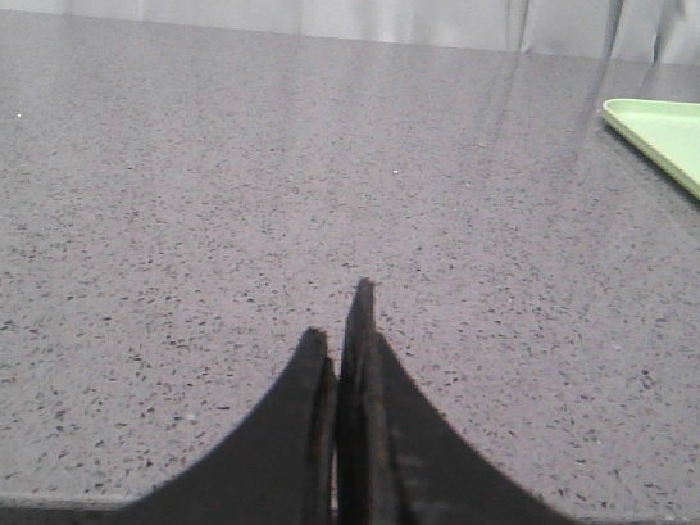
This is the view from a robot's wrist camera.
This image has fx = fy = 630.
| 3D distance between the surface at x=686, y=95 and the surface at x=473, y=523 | 67 cm |
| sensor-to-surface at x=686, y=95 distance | 61 cm |
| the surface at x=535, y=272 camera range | 29 cm |
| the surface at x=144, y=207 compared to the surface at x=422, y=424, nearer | the surface at x=422, y=424 |
